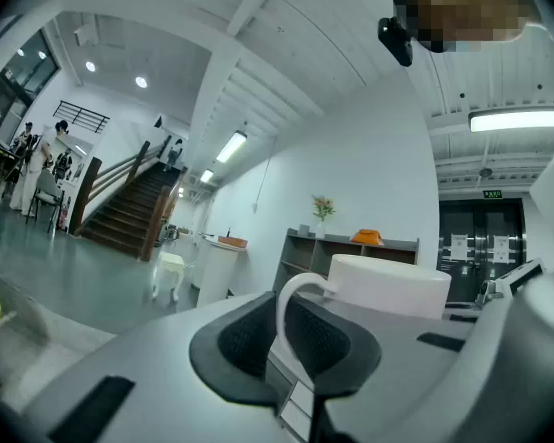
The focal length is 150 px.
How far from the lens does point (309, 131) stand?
5.435ft

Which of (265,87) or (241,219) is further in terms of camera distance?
(241,219)

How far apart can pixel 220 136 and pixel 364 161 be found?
2.876 meters

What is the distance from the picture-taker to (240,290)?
179.6 centimetres

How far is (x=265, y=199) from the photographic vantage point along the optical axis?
1987 millimetres

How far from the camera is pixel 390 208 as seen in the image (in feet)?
2.438

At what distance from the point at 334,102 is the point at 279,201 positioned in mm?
1371

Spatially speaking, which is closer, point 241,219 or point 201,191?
point 241,219

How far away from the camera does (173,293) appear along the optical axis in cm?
134.7

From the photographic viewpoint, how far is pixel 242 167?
3358 mm

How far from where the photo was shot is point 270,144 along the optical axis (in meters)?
2.467

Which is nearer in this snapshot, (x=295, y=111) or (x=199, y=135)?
(x=295, y=111)

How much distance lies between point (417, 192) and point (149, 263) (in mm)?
3287

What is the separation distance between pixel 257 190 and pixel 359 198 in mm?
1621

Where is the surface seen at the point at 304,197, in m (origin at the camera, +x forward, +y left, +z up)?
(1.383, -0.257, 0.224)

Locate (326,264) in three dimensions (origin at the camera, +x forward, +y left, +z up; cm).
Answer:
(98.4, -33.6, -29.6)

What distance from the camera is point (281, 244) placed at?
56.97 inches
